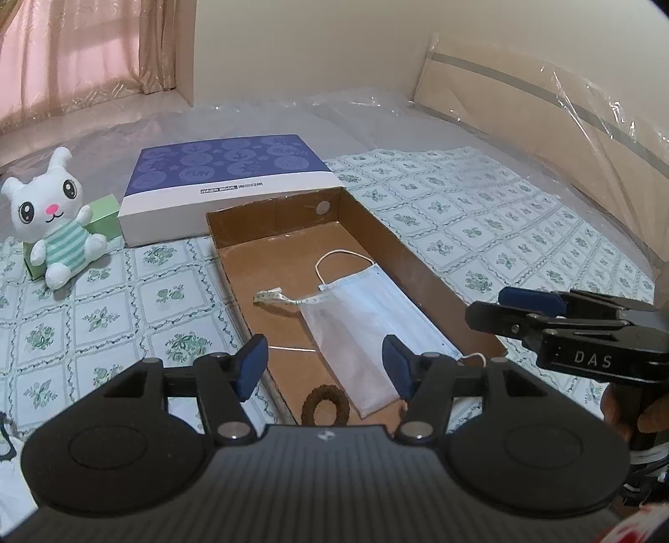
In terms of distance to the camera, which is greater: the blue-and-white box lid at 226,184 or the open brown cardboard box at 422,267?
the blue-and-white box lid
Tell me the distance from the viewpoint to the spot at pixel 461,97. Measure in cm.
approx. 134.7 centimetres
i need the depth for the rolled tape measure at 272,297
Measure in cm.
approx. 36.5 centimetres
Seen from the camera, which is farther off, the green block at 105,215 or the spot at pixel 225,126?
the spot at pixel 225,126
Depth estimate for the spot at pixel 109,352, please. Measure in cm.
approx. 27.8 centimetres
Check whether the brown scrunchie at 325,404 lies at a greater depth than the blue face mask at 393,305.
no
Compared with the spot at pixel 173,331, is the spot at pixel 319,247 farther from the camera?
yes
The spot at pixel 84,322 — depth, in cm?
approx. 29.6 centimetres
